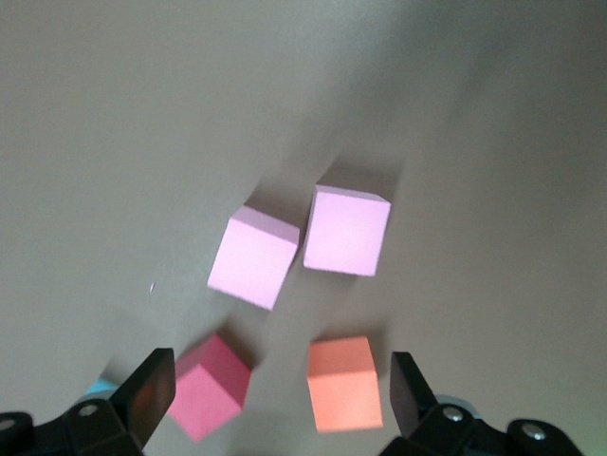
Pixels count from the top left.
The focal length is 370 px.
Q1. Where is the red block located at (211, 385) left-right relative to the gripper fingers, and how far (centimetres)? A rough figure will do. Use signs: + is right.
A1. -8

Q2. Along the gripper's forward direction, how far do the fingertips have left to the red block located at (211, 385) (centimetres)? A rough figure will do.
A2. 16

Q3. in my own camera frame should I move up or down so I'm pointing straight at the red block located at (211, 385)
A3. down

